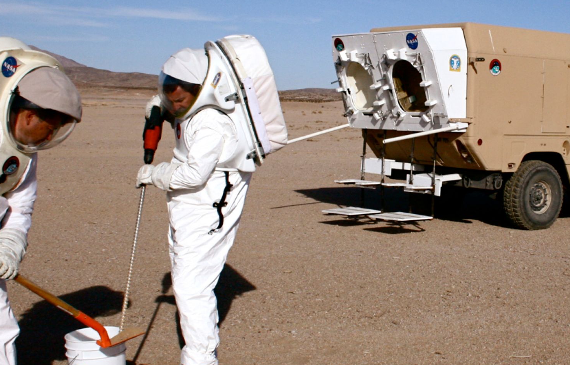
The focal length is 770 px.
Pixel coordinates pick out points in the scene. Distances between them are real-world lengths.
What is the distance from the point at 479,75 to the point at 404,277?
138 inches

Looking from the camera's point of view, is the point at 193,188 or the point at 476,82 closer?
the point at 193,188

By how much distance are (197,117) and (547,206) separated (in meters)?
8.02

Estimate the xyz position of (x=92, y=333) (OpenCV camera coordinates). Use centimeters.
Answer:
(-119, 93, 471)

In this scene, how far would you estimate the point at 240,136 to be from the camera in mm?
5063

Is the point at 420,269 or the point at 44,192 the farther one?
the point at 44,192

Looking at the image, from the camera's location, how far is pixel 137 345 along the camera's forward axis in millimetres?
5946

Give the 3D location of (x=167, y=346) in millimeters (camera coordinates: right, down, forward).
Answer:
(-913, 1274, 5925)

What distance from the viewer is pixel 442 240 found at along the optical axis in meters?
10.5

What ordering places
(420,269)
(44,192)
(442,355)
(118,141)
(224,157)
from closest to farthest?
(224,157), (442,355), (420,269), (44,192), (118,141)

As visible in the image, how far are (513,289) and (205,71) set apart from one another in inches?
178

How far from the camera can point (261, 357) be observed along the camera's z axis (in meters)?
5.70

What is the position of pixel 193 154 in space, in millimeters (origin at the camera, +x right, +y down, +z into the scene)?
(-562, -170, 4754)

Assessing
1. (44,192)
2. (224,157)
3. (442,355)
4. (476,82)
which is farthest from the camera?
(44,192)

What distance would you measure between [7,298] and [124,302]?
1344mm

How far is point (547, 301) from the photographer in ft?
24.5

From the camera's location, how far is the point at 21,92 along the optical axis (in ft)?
12.7

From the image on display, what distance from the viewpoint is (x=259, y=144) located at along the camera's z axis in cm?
515

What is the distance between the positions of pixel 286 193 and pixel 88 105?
4475 centimetres

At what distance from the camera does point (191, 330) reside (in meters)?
4.90

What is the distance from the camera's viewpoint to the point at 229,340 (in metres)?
6.08

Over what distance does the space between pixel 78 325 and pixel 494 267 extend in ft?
16.0

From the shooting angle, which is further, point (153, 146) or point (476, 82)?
point (476, 82)
